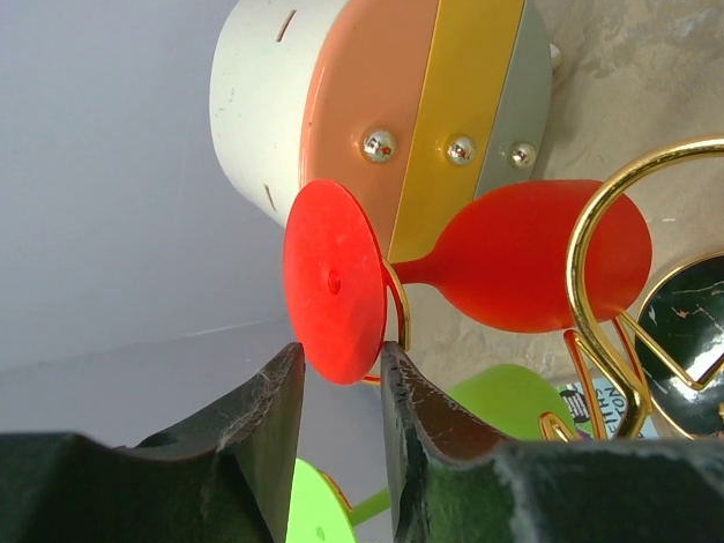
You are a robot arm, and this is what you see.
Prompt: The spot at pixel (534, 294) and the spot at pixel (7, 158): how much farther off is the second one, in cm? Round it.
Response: Roughly 19 cm.

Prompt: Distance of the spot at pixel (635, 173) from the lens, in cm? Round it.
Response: Roughly 9 cm.

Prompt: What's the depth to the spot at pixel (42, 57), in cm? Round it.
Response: Roughly 36 cm.

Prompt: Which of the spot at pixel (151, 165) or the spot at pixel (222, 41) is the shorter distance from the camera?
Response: The spot at pixel (222, 41).

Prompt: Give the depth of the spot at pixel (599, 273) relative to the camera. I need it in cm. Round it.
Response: Roughly 21 cm.

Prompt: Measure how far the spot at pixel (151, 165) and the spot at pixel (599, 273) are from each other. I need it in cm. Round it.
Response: Roughly 44 cm.

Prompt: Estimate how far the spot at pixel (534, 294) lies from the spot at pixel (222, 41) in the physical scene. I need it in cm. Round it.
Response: Roughly 31 cm.

